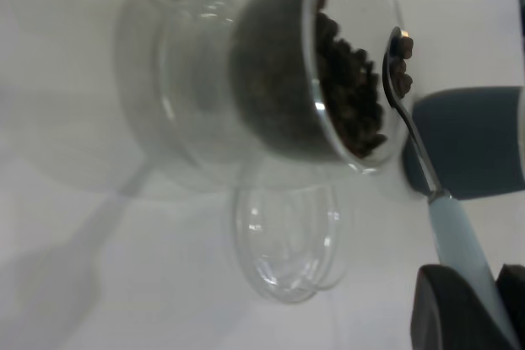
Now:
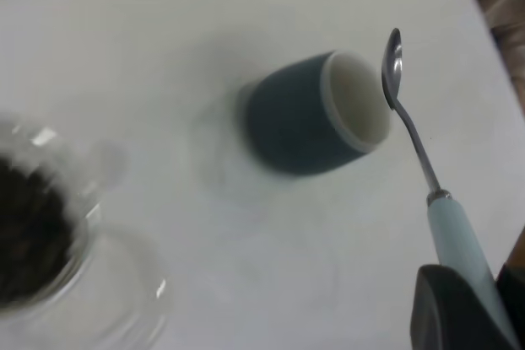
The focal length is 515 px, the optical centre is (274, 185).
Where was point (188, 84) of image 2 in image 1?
hidden
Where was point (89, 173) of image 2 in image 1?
hidden
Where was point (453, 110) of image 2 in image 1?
[506, 209]
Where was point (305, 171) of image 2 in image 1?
[452, 190]
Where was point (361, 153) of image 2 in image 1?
out of view
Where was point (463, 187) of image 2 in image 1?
hidden
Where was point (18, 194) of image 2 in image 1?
[353, 62]
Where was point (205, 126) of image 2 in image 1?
hidden
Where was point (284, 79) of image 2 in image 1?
[465, 97]
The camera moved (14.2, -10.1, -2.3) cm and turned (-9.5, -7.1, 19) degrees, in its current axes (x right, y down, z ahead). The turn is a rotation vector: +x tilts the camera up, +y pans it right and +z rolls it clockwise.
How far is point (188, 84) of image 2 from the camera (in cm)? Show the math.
Match in image 1: hidden, so can't triangulate
Depth ≈ 38.7 cm
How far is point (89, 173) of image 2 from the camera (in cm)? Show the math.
Match in image 1: hidden, so can't triangulate
Depth ≈ 32.1 cm
